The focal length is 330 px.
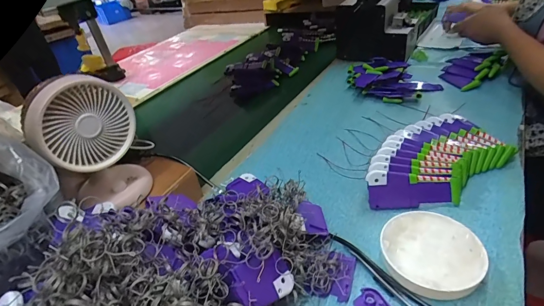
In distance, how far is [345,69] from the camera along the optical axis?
82.4 centimetres

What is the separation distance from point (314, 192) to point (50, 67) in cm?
244.2

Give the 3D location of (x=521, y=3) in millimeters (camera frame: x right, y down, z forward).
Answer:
(517, -309, 673)

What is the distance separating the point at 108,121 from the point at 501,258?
0.49 meters

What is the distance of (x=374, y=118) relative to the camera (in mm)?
639

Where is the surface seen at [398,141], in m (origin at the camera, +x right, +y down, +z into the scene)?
(0.195, -0.018, 0.502)

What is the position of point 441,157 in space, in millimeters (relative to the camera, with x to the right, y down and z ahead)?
(247, 6, 473)

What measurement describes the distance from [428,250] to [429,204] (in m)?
0.09

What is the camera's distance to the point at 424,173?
17.72 inches

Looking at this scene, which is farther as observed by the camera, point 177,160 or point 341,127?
point 341,127

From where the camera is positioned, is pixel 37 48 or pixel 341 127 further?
pixel 37 48

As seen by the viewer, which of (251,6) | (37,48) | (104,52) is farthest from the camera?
(37,48)

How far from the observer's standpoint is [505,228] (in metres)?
0.40

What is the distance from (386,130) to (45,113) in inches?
20.05

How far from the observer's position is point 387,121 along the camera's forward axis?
0.62 metres

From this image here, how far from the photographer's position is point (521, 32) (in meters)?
0.63

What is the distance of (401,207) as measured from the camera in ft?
1.48

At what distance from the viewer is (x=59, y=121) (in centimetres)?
35.0

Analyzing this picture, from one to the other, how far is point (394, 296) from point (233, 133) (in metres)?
0.65

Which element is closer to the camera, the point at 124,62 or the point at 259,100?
the point at 259,100

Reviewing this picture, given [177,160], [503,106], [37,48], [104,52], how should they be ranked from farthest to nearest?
[37,48] > [104,52] > [503,106] > [177,160]

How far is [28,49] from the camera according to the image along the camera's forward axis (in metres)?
2.10

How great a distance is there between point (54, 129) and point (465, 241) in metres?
0.47
